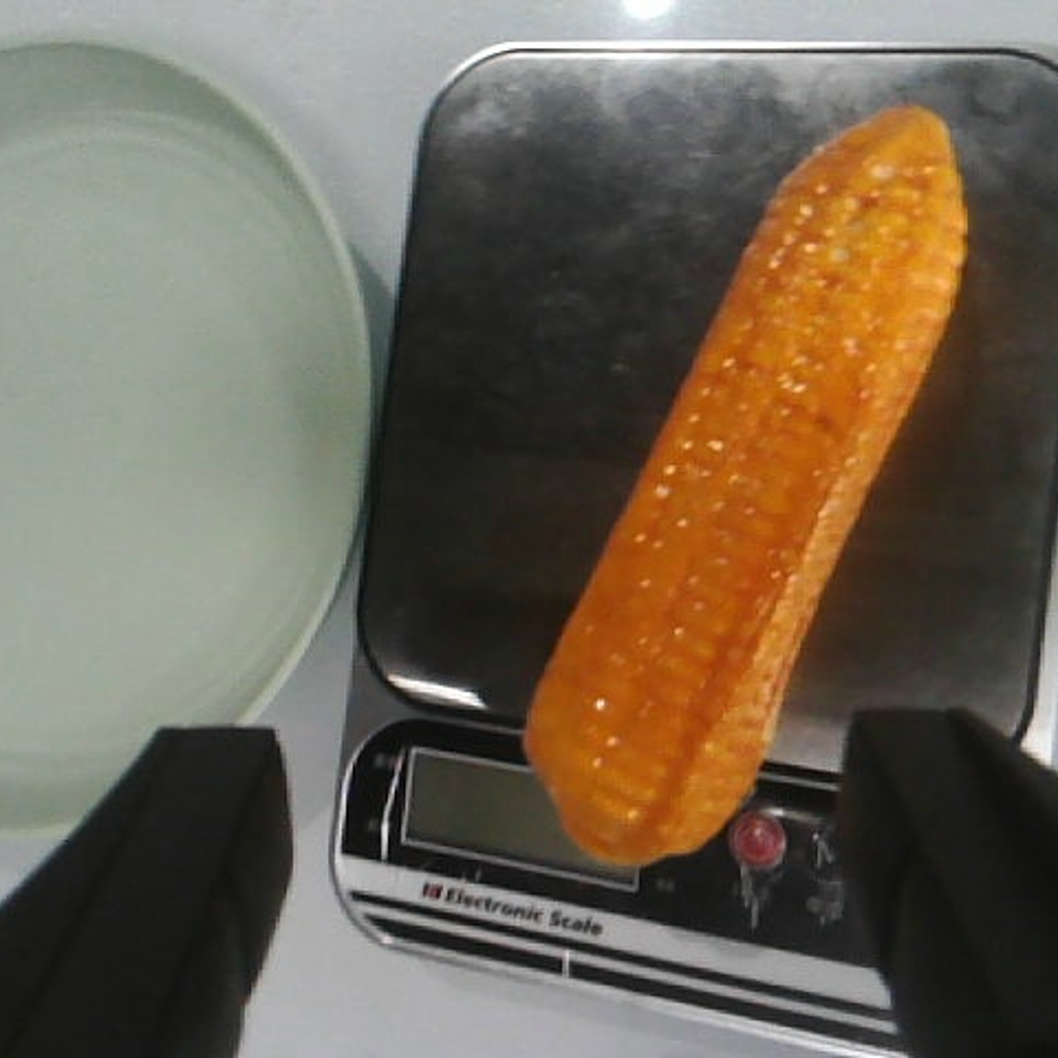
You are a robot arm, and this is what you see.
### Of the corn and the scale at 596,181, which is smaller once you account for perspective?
corn

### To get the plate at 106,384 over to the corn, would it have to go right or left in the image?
right

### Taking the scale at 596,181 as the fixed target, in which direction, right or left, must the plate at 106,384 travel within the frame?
right

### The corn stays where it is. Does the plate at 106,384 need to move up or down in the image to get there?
down

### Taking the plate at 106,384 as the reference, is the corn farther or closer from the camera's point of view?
closer

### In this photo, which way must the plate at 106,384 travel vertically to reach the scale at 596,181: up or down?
up

